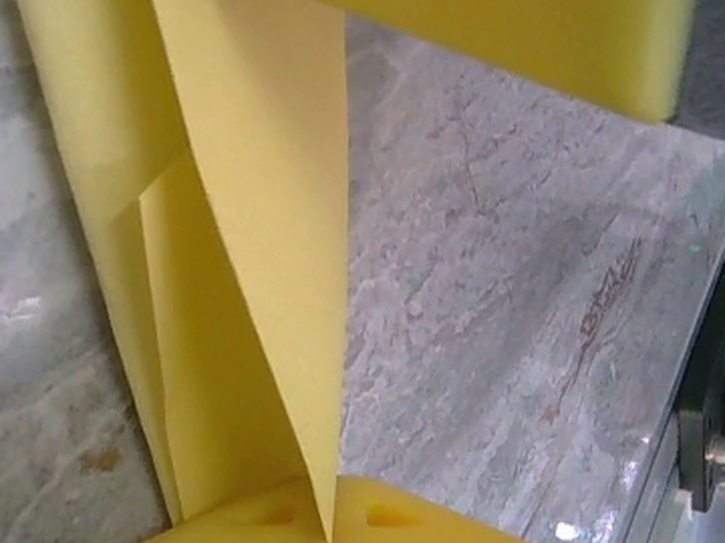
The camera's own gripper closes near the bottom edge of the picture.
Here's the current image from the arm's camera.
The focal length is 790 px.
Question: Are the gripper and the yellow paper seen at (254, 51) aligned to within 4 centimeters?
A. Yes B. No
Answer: B.

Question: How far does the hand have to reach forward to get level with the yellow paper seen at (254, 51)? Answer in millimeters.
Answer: 7 millimeters

